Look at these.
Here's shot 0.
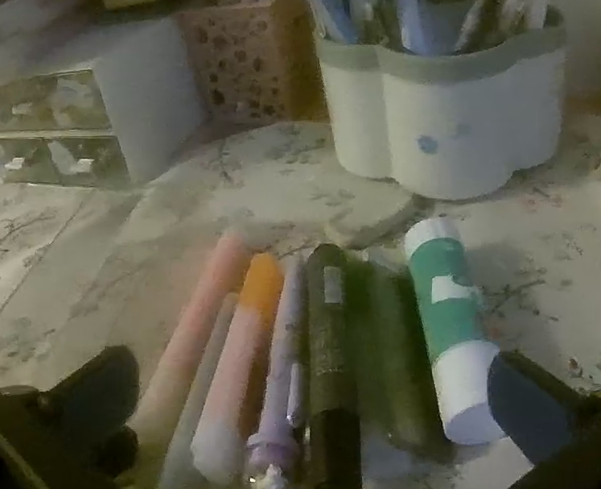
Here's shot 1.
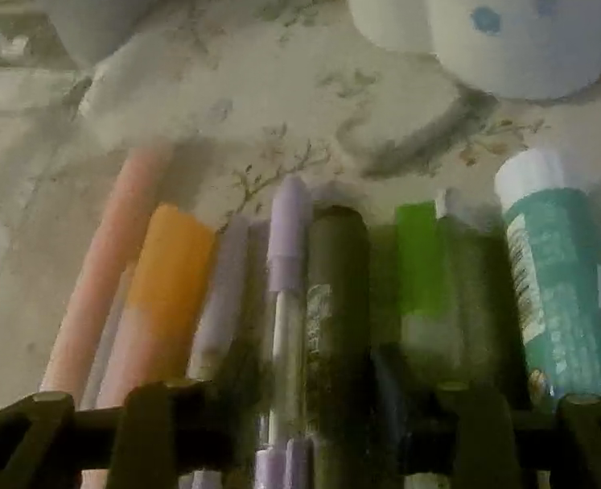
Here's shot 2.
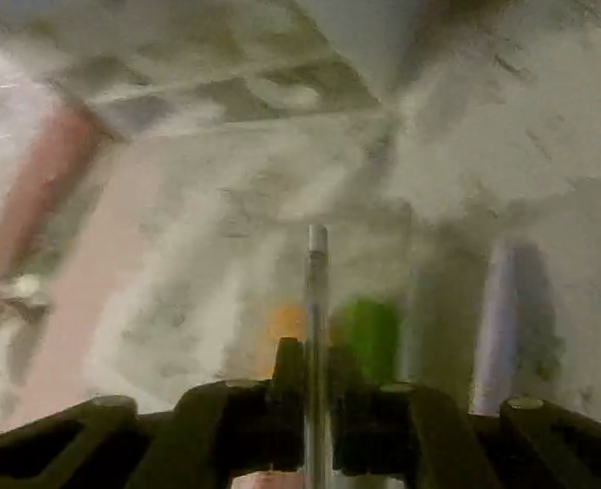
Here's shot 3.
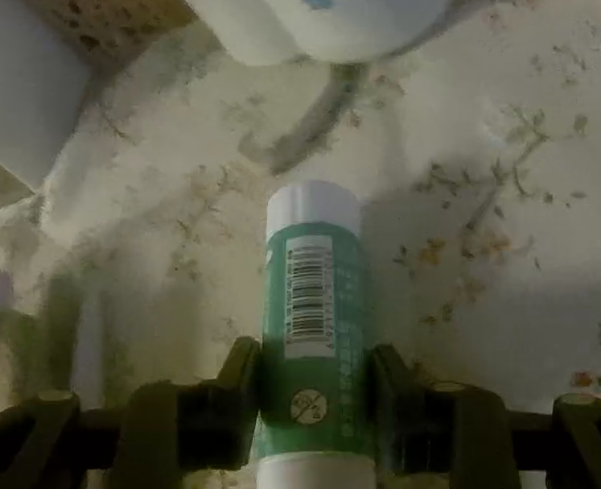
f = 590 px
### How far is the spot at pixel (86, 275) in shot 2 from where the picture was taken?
39.8 cm.

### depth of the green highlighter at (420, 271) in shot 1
17.1 cm.

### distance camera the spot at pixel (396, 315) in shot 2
24.3 cm.

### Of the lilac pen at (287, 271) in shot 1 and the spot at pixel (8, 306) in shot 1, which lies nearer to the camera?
The lilac pen at (287, 271) in shot 1.

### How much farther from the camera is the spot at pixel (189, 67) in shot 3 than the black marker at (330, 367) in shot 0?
7.2 cm.

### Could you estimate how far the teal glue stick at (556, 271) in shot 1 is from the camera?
14.6 cm.

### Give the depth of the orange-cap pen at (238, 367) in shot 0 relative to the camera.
24.5 cm.

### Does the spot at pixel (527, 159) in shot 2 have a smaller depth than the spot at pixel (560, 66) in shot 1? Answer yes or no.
No.

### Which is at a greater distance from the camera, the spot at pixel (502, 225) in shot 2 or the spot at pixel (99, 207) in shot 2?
The spot at pixel (99, 207) in shot 2.

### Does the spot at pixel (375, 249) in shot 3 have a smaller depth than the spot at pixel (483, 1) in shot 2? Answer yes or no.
Yes.

